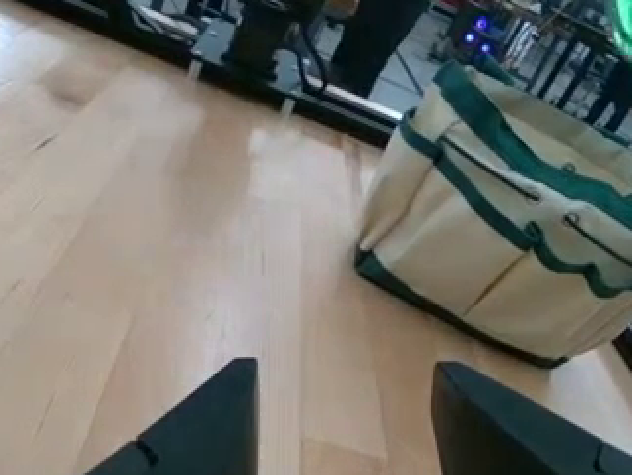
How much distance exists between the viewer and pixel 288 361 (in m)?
0.351

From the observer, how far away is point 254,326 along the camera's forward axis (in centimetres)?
36.6

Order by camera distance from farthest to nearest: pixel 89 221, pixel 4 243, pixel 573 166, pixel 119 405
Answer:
pixel 573 166, pixel 89 221, pixel 4 243, pixel 119 405

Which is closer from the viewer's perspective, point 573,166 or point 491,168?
point 491,168

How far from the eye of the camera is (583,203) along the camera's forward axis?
0.377 metres

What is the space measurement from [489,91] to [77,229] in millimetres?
287

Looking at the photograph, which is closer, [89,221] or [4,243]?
[4,243]

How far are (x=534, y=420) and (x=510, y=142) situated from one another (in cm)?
34.1

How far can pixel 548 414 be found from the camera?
8.1 cm

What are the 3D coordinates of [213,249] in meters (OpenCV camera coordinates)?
(-0.068, 0.008, 0.418)

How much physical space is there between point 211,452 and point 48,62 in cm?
57.2

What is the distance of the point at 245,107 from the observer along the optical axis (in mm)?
680

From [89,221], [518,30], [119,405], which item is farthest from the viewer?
[518,30]

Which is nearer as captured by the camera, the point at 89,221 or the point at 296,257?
the point at 89,221

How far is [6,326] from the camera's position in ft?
0.939

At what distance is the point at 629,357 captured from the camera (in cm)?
53.6

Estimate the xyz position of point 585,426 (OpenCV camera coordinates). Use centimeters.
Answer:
(18.1, 12.7, 42.4)

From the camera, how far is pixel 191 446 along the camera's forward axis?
71mm

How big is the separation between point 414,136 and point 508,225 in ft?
0.287

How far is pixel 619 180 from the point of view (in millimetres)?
444

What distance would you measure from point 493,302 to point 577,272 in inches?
2.21

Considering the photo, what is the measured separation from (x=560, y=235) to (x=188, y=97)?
39.5cm

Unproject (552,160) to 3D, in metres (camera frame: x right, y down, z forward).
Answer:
(0.150, -0.048, 0.414)
